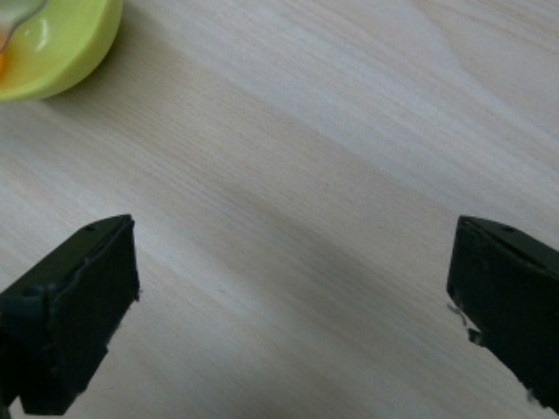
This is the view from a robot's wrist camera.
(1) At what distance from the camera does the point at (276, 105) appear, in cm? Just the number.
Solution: 15.9
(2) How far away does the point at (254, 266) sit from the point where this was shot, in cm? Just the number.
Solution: 15.4
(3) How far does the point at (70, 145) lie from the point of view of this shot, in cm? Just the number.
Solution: 16.4
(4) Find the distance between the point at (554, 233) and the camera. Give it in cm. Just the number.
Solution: 14.7
